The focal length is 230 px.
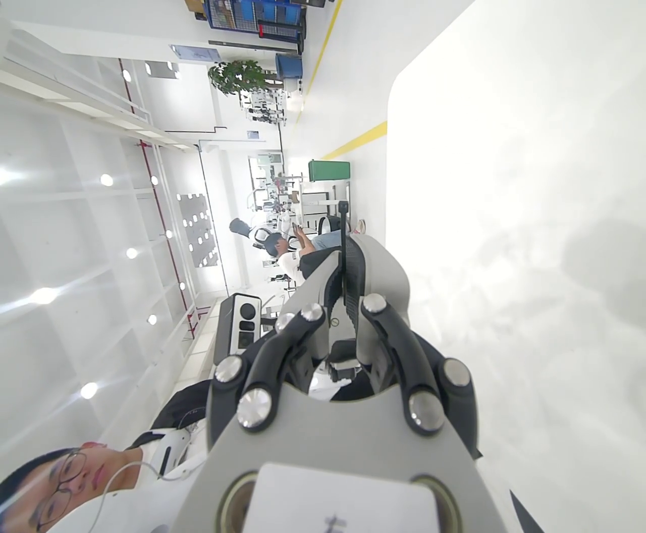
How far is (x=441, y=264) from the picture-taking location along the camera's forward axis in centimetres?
36.5

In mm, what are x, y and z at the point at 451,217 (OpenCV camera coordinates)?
(163, -48, 335)

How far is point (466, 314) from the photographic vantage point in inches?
12.73

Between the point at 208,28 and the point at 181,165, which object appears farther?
the point at 181,165

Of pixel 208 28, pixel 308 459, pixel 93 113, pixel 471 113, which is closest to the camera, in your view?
pixel 308 459

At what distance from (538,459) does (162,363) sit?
6.690m

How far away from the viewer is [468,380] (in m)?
0.065

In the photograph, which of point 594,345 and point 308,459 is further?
point 594,345

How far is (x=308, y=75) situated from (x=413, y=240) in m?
4.860

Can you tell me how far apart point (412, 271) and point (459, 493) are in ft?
1.393

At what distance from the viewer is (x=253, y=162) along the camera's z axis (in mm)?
6222

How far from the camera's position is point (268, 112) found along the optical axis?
574.6 centimetres

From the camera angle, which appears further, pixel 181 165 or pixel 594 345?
pixel 181 165

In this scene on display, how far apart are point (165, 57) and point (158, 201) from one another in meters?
3.196

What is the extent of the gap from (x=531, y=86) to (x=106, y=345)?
5.949 metres

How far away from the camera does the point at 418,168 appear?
1.318ft

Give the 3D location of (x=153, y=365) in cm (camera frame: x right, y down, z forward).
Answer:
(-397.0, 244.7, 473.2)

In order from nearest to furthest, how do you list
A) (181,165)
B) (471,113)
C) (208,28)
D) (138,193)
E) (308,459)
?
(308,459) → (471,113) → (208,28) → (138,193) → (181,165)

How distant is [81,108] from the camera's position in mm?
3956

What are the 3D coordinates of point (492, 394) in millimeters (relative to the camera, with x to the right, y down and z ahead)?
(196, 189, 293)

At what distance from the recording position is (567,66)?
19.2 cm

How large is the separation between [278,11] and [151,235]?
5.322 m

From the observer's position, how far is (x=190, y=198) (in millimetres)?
6077
